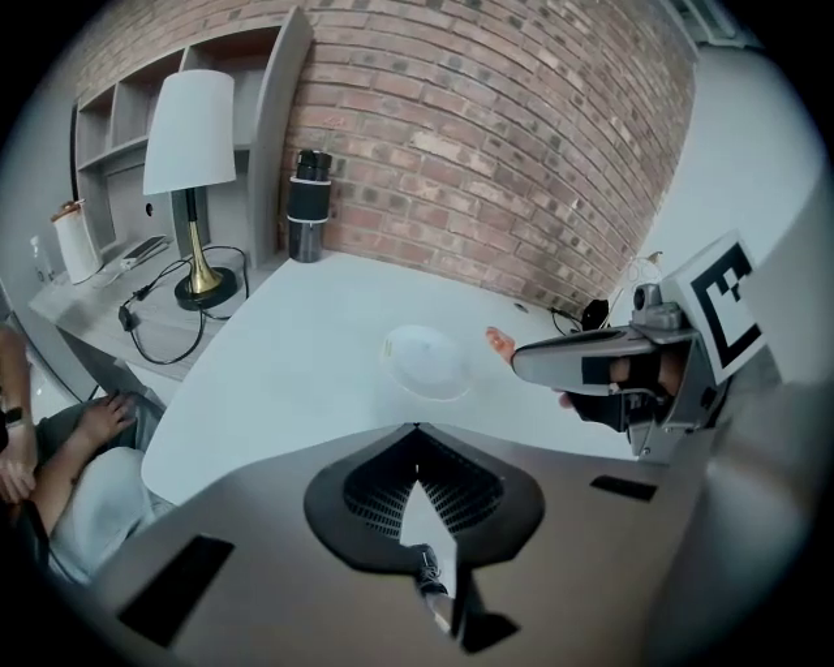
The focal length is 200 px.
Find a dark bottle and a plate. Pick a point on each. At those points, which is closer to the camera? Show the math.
Dark bottle: at (306, 203), depth ≈ 33.2 cm
Plate: at (425, 360), depth ≈ 30.1 cm
Compare the depths: 30.1 < 33.2
Answer: plate
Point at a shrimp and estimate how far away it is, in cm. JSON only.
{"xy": [499, 343], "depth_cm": 16.3}
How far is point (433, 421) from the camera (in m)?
0.226
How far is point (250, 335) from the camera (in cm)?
23.1
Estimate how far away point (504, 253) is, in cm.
57.3
